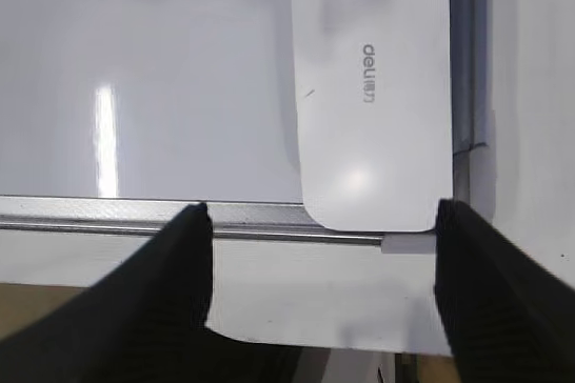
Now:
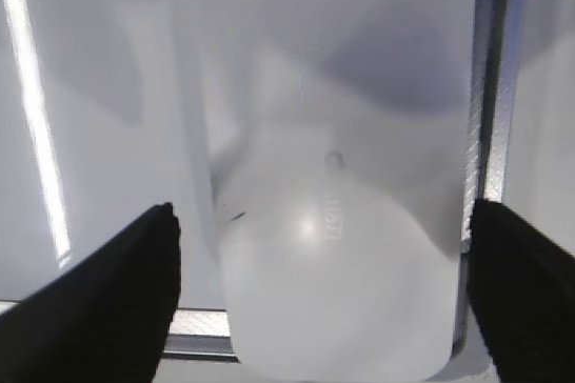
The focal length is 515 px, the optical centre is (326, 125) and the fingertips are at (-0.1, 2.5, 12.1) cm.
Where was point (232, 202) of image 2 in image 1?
[306, 83]
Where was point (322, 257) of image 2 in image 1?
[362, 116]
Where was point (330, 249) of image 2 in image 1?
[367, 110]
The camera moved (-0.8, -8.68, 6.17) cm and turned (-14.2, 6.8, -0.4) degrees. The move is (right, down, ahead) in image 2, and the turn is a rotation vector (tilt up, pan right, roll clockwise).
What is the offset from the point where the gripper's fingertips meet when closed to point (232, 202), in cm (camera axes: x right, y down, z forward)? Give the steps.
Match in image 1: (306, 83)
Lens distortion: small
Without the rotation = (306, 83) rotated by (14.2, -6.8, 0.4) degrees = (242, -53)
Shift in y = -53 - 202 = -255 px
Pixels from centre = -53 - 125 = -178 px
Depth = (focal length * move down - pixels from centre * move ahead) / shift = (515 * (-8.68) - (-178) * 6.17) / (-255) = (-4470.2 - (-1098.26)) / (-255) = -3371.94 / (-255) = 13.2 cm
Right of the camera = (x - centre x) * depth / focal length = (232 - 326) * 13.2 / 515 = -2.4 cm
Down from the camera = (y - centre y) * depth / focal length = (202 - 125) * 13.2 / 515 = 2.0 cm
From the fingertips = (right, down, depth) - fingertips = (-2.4, 2.0, 13.2) - (-0.1, 2.5, 12.1) = (-2.3, -0.5, 1.1) cm
Would the fingertips close on that exact spot? maybe
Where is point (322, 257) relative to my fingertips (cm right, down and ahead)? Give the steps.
Match in image 1: (362, 116)
Lens distortion: small
Without the rotation = (362, 116) rotated by (14.2, -6.8, 0.4) degrees = (301, -15)
Shift in y = -15 - 257 = -272 px
Pixels from centre = -15 - 125 = -140 px
Depth = (focal length * move down - pixels from centre * move ahead) / shift = (515 * (-8.68) - (-140) * 6.17) / (-272) = (-4470.2 - (-863.8)) / (-272) = -3606.4 / (-272) = 13.3 cm
Right of the camera = (x - centre x) * depth / focal length = (322 - 326) * 13.3 / 515 = -0.1 cm
Down from the camera = (y - centre y) * depth / focal length = (257 - 125) * 13.3 / 515 = 3.4 cm
From the fingertips = (right, down, depth) - fingertips = (-0.1, 3.4, 13.3) - (-0.1, 2.5, 12.1) = (0.0, 0.9, 1.2) cm
Would the fingertips close on that exact spot? maybe
